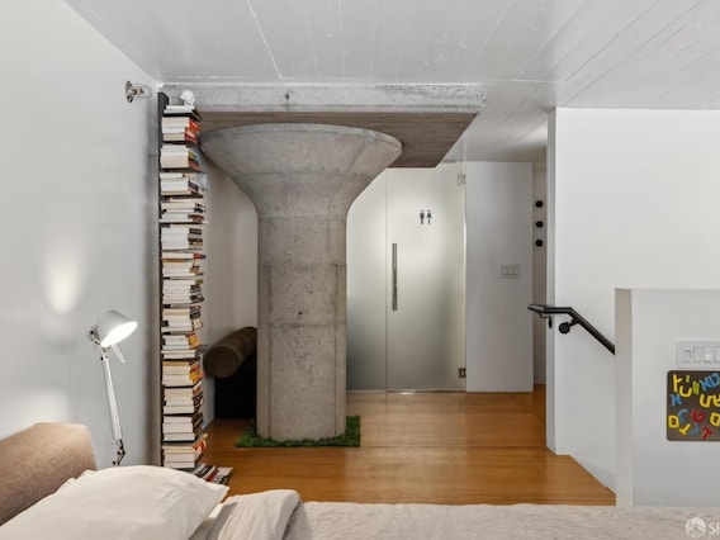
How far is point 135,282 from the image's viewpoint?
351cm

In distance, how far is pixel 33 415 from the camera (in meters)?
2.42

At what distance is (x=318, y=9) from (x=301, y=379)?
2.74 meters

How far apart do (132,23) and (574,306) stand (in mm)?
3371

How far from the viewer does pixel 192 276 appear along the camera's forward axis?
3.49 metres

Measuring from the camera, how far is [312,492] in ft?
11.7

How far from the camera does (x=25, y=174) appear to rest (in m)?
2.35

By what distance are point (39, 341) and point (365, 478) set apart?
84.5 inches

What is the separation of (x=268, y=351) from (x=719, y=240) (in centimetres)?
345

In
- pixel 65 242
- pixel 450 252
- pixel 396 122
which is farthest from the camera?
pixel 450 252

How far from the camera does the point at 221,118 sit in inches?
165

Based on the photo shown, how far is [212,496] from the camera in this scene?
186cm

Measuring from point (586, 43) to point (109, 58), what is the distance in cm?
246

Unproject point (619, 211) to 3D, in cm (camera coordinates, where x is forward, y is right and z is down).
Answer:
(444, 189, -43)

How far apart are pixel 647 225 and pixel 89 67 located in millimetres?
3775

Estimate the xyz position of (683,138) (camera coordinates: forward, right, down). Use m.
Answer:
(4.46, 2.38, -0.96)

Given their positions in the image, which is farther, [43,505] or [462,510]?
[462,510]

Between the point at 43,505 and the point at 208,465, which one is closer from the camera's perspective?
the point at 43,505

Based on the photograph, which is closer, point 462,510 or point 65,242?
point 462,510

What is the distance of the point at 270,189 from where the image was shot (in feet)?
15.1

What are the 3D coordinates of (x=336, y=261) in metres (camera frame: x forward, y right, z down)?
(4.75, -0.18, -0.06)

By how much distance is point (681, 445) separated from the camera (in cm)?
280

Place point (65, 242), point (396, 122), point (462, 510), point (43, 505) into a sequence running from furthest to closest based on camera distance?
point (396, 122)
point (65, 242)
point (462, 510)
point (43, 505)
